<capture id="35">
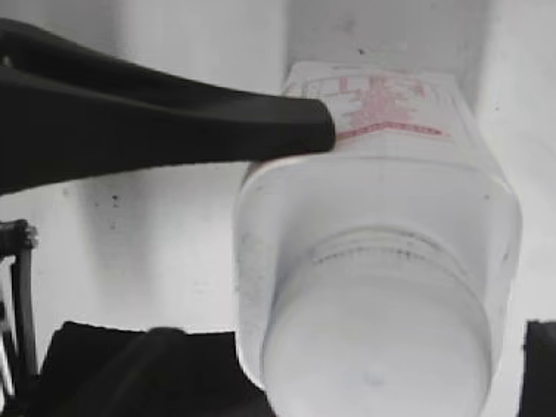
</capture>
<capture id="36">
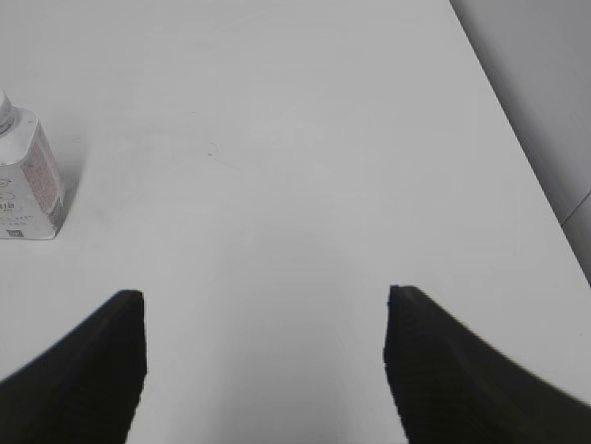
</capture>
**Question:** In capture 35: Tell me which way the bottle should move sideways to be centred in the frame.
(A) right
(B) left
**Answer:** B

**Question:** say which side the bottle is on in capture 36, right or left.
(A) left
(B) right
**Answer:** A

